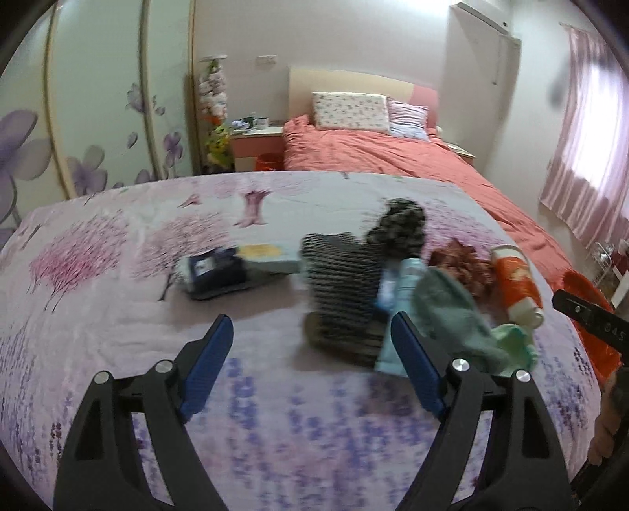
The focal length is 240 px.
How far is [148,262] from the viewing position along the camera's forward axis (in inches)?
8.91

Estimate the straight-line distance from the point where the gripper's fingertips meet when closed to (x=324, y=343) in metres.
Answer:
0.042

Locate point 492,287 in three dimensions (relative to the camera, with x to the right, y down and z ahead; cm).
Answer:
(18.6, 3.1, 20.0)

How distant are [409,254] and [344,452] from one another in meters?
0.189

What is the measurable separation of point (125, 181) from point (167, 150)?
0.532 metres

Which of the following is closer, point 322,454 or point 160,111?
point 322,454

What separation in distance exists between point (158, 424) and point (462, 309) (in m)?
0.182

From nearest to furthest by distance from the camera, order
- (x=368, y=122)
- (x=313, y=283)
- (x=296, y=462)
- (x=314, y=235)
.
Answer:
(x=296, y=462) < (x=313, y=283) < (x=314, y=235) < (x=368, y=122)

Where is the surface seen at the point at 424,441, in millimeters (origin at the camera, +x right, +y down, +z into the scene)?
(77, 128, 118)

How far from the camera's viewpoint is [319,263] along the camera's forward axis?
8.64 inches

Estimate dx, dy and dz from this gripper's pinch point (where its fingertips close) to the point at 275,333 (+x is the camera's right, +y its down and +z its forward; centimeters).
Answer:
(-3.0, 2.5, 5.2)

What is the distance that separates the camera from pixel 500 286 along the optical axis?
20.1 cm

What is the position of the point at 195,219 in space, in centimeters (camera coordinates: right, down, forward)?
(-15.6, -5.0, 29.1)

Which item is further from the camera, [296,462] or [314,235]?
[314,235]

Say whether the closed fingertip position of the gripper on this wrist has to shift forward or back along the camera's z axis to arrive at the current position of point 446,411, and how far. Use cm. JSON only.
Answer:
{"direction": "back", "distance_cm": 7.5}

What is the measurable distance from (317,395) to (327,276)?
9.9cm

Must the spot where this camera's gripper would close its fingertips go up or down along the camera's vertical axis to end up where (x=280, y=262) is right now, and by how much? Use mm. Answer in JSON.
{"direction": "up", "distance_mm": 30}

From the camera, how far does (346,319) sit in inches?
6.89

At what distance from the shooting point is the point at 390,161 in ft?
4.327

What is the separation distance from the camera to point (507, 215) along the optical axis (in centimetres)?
96.4

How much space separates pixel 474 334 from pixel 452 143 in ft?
9.394

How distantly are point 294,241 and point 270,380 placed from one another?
15.6 cm

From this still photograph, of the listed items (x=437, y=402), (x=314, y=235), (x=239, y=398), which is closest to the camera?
(x=437, y=402)

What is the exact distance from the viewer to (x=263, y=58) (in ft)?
4.969

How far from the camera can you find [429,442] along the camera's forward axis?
0.117 m

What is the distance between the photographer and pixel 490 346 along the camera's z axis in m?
0.138

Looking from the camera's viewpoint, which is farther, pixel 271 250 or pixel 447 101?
pixel 447 101
